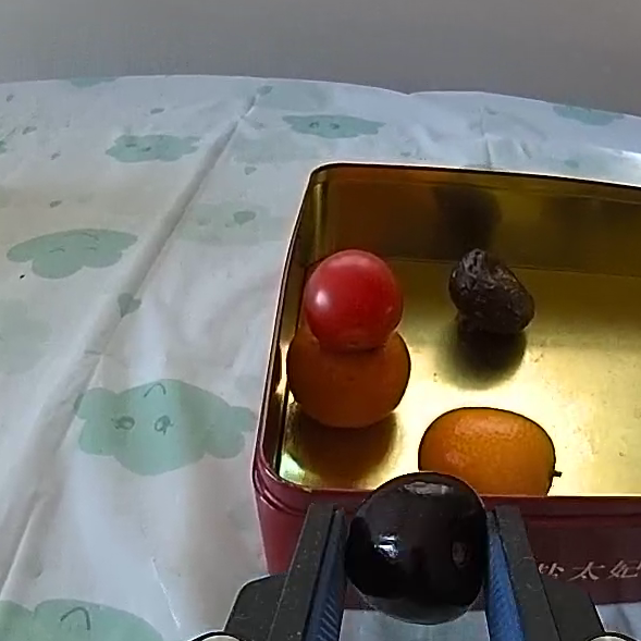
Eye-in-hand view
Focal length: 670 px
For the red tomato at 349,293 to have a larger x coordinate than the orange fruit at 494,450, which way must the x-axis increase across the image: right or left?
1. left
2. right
1
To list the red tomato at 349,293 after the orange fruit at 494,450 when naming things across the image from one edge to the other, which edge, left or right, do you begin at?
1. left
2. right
2
